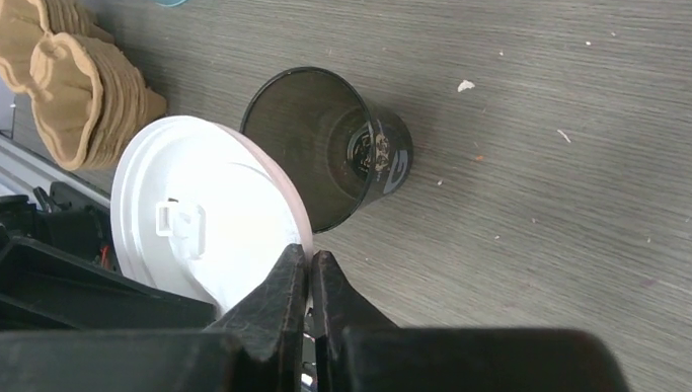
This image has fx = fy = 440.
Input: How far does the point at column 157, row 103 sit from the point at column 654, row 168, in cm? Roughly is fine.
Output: Taking depth into account, the point at column 654, row 168 and the point at column 157, row 103 are 38 centimetres apart.
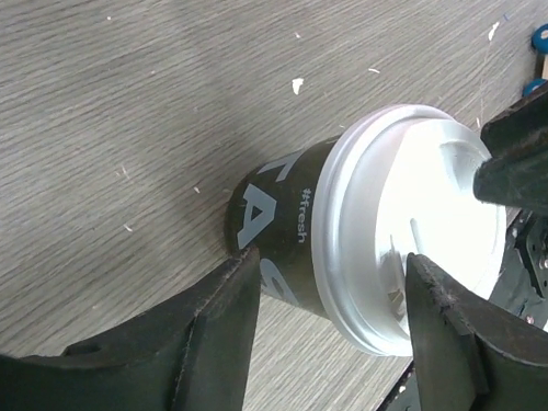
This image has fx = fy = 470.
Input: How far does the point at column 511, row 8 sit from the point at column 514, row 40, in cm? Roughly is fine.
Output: Taking depth into account, the point at column 514, row 40 and the point at column 511, row 8 are 3 centimetres apart.
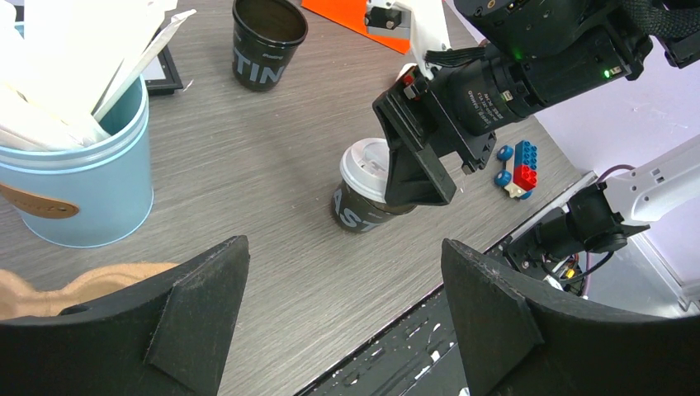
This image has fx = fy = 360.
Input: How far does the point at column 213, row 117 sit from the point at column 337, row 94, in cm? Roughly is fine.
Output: Taking depth into account, the point at column 337, row 94 and the point at column 213, row 117 are 20 centimetres apart.
